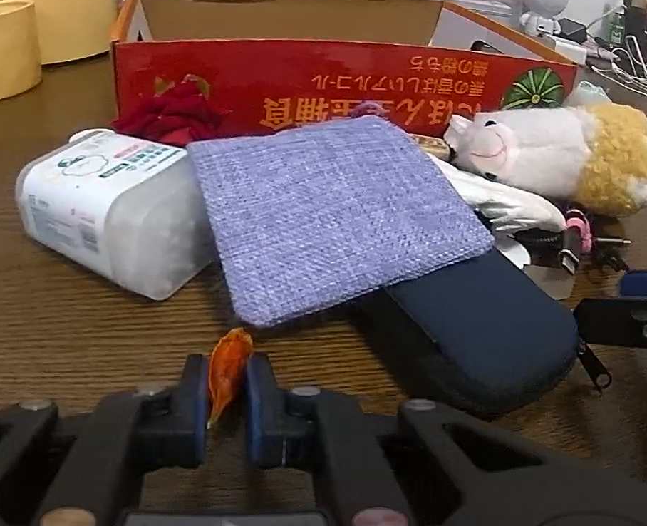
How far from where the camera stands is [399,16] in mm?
514

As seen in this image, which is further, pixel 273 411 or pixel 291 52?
pixel 291 52

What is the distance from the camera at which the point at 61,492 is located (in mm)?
61

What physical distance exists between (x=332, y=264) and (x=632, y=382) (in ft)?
0.473

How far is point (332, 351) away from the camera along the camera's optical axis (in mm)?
197

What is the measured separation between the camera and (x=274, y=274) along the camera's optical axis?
181mm

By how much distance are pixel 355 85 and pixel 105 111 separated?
189 mm

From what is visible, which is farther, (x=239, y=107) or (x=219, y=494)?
(x=239, y=107)

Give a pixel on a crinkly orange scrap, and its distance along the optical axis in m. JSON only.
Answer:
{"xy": [227, 370], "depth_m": 0.160}

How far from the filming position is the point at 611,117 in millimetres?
243

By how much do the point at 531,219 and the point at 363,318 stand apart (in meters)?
0.099

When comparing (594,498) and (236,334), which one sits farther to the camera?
(236,334)

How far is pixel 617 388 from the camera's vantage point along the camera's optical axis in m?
0.196

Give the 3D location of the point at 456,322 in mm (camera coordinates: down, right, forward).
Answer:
(20, 46, 177)

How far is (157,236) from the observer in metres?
0.193

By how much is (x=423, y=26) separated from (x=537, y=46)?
0.173 metres

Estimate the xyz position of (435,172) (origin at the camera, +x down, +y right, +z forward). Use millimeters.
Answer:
(-37, 48, 218)

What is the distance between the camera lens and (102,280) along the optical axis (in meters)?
0.212
